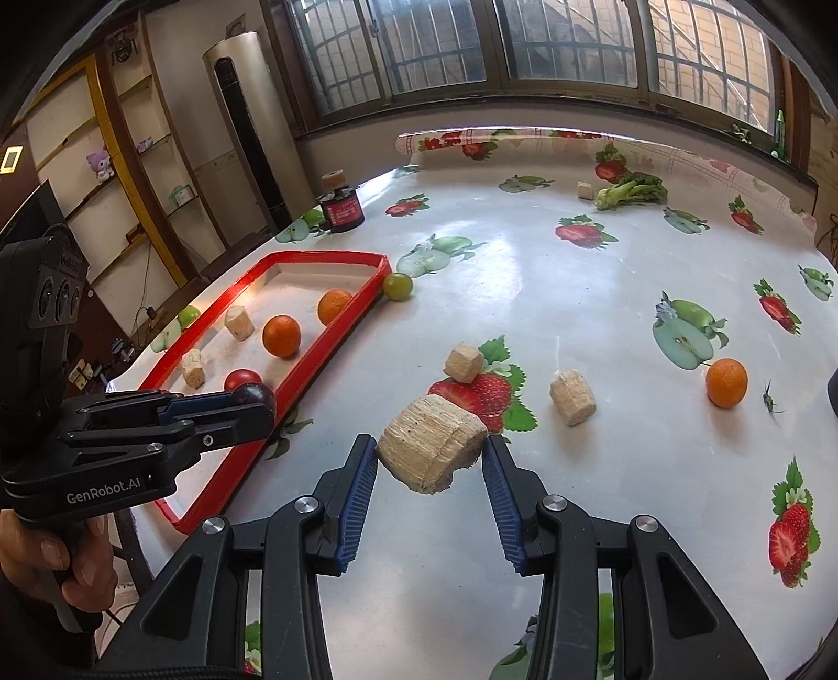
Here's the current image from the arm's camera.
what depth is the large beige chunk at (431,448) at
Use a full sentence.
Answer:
Relative to the camera, the large beige chunk at (431,448) sits at a depth of 10.5 centimetres.
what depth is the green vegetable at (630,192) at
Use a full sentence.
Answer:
Relative to the camera, the green vegetable at (630,192) sits at a depth of 35.1 centimetres.
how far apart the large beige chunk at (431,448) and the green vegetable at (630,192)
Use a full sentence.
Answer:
A straight line from the large beige chunk at (431,448) to the green vegetable at (630,192) would be 46.9 centimetres long.
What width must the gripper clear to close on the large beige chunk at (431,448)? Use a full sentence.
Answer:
For the large beige chunk at (431,448), the width is 3.5 centimetres.
